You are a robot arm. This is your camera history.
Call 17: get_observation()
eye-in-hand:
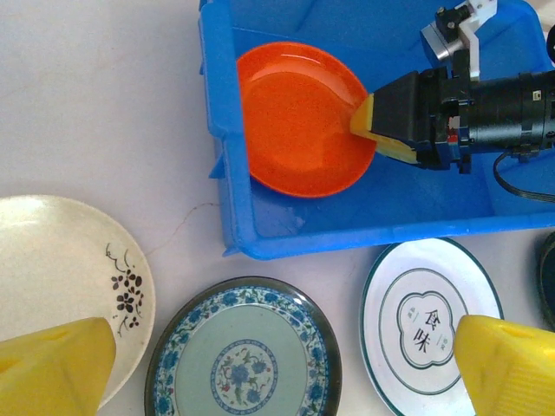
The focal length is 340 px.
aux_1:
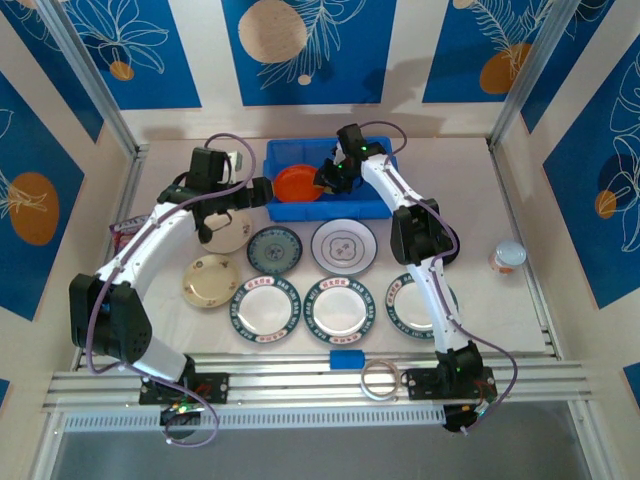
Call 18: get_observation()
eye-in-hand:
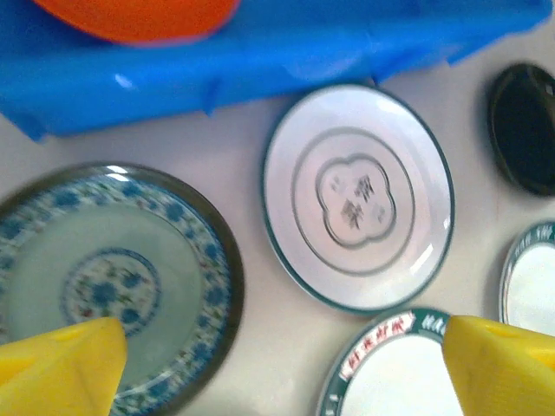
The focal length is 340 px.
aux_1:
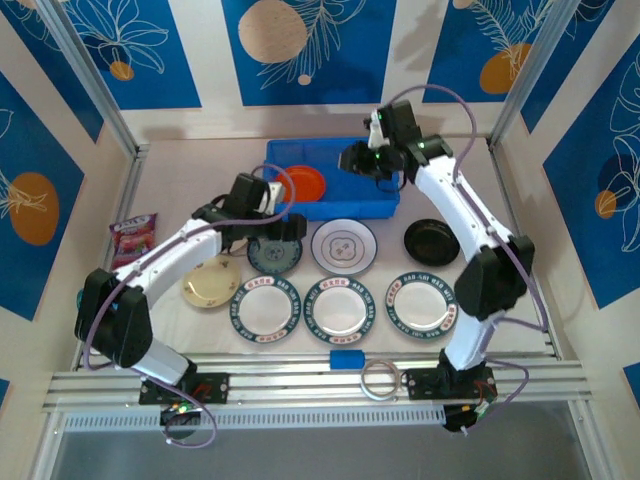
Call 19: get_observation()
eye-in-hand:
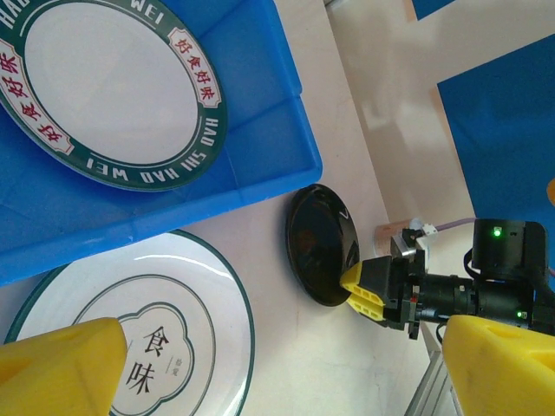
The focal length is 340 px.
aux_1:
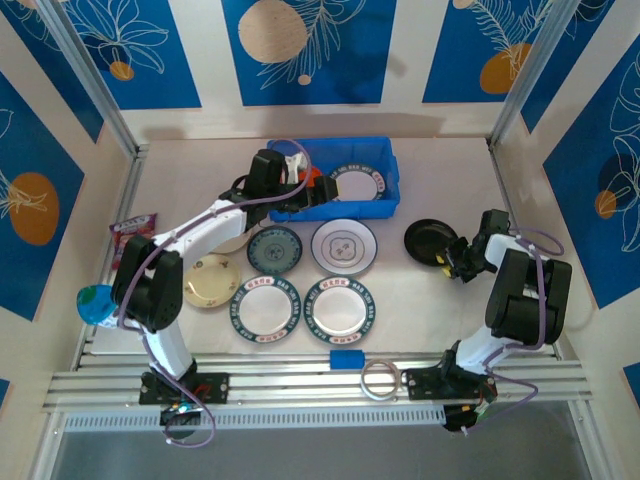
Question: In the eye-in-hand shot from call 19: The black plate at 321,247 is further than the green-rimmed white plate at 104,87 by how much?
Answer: roughly 17.5 cm

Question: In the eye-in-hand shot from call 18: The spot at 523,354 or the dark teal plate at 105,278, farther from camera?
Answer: the dark teal plate at 105,278

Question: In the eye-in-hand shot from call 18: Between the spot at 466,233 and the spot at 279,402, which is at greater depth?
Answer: the spot at 466,233

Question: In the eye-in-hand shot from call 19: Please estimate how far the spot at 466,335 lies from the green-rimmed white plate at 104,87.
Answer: roughly 27.5 cm

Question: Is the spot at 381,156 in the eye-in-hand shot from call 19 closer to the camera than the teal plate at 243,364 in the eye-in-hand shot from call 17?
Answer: no

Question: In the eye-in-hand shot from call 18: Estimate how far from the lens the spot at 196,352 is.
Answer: roughly 21.0 cm

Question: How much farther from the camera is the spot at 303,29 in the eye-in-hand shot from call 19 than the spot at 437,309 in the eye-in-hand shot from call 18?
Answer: 25.3 cm

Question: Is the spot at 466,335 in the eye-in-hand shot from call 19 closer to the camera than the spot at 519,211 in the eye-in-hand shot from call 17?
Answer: yes

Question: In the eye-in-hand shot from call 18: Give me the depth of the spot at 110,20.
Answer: roughly 20.0 cm

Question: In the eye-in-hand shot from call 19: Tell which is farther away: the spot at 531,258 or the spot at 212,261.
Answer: the spot at 531,258

